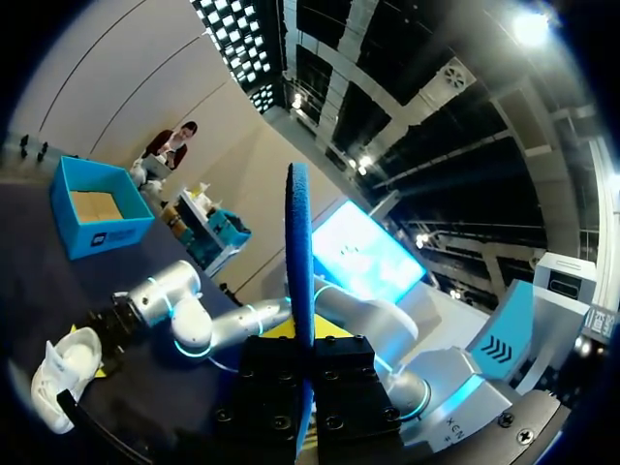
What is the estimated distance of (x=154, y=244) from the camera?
0.712 meters

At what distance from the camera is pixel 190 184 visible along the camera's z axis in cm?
232.5

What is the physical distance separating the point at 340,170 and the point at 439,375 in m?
6.904

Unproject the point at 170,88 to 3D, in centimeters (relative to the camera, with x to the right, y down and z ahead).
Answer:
(-138.0, -149.5, 128.9)

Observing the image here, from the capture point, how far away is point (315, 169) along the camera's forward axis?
7.497 ft

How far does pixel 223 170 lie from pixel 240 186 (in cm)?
34.8

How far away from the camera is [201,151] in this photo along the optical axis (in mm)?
2158

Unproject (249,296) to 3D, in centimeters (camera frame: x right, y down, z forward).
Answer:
(-68.8, 69.6, 226.1)

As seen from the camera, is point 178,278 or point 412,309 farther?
point 412,309

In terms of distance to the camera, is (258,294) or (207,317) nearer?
(207,317)

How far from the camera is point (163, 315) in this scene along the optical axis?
0.354 metres

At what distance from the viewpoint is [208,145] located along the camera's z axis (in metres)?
2.160

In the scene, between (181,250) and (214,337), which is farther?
(181,250)

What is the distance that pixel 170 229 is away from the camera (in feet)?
5.176

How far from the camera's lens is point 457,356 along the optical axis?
337 millimetres

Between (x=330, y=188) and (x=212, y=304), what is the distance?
5.970 ft

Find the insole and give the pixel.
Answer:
(299, 252)

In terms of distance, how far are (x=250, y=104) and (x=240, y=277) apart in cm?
215.1
